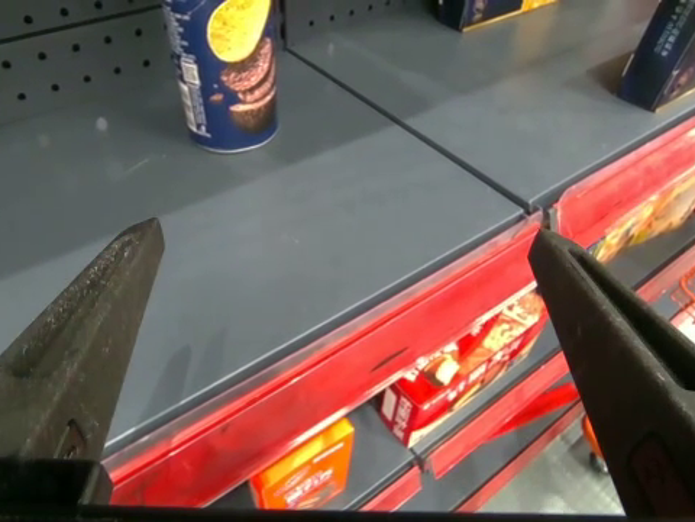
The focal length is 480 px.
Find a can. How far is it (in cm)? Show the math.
Position in the image: (219, 29)
Opposite edges: (177, 76), (274, 74)
Size in the image = sqrt((274 - 177)**2 + (76 - 74)**2) = 97 px
True size ~ 5.5 cm
Distance = focal length * true size / size in the image = 480 * 5.5 / 97 = 27.2 cm
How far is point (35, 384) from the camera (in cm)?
7.5
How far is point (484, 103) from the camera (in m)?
0.34
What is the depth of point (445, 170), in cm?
28.6
